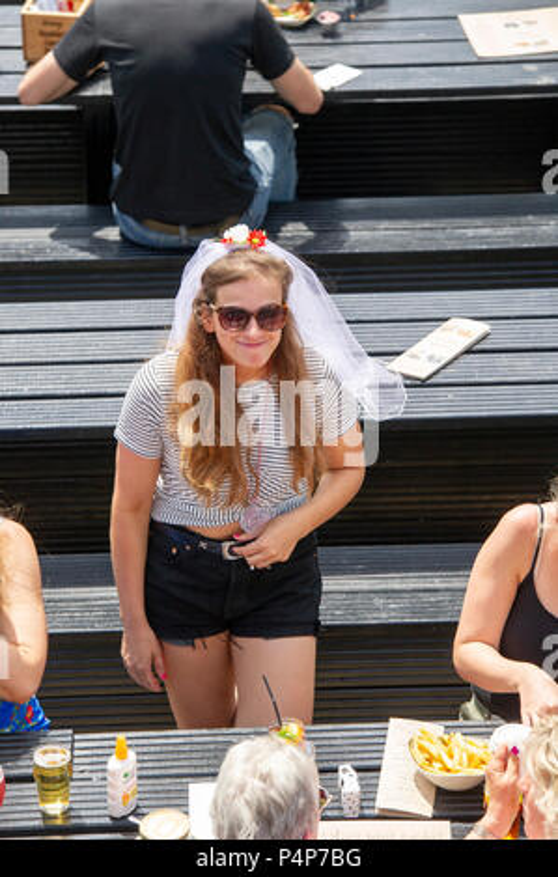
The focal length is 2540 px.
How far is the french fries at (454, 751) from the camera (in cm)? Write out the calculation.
Opposite edges: (409, 747), (488, 760)
Real size ~ 16.6 cm
Size in pixels = sqrt((488 - 409)**2 + (760 - 747)**2) = 80 px
Distance from the camera = focal length * real size / size in pixels = 2540 * 16.6 / 80 = 527.0 cm
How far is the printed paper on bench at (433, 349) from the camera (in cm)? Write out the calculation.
Opposite edges: (401, 376), (479, 321)
Real size ~ 28.8 cm
Size in pixels = sqrt((479 - 401)**2 + (376 - 321)**2) = 95 px
Distance from the camera = focal length * real size / size in pixels = 2540 * 28.8 / 95 = 770.0 cm
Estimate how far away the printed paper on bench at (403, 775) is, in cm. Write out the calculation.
Opposite edges: (414, 720), (403, 817)
Real size ~ 20.1 cm
Size in pixels = sqrt((414 - 403)**2 + (817 - 720)**2) = 98 px
Distance from the camera = focal length * real size / size in pixels = 2540 * 20.1 / 98 = 521.0 cm
